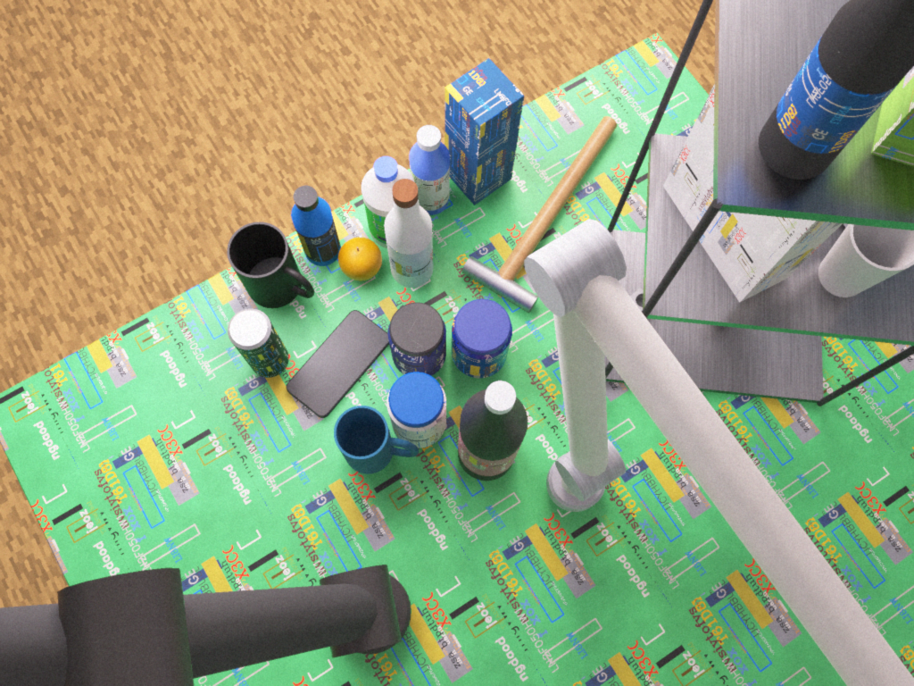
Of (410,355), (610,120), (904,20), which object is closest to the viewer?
(904,20)

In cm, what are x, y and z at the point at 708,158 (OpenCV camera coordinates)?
(24.8, -18.2, 84.2)

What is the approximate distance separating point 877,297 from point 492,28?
1648 mm

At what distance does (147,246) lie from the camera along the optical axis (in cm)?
210.3

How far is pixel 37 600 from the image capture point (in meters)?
1.845

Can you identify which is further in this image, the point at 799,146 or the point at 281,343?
the point at 281,343

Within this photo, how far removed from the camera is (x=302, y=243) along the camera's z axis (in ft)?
3.794

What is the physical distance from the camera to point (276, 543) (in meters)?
1.092

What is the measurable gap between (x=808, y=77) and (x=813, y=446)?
677 mm

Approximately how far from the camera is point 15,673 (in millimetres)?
518

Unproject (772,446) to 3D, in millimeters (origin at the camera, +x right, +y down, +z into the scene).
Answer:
(420, 137, 1140)

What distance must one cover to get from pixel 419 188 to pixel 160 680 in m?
0.786

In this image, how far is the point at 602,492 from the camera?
3.558 feet

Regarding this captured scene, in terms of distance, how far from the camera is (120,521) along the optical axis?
1098 mm

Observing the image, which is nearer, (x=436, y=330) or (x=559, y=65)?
(x=436, y=330)

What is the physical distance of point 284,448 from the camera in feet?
3.705

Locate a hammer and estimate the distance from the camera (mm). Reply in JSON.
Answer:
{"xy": [539, 226], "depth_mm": 1206}

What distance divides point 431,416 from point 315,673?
34.8 cm
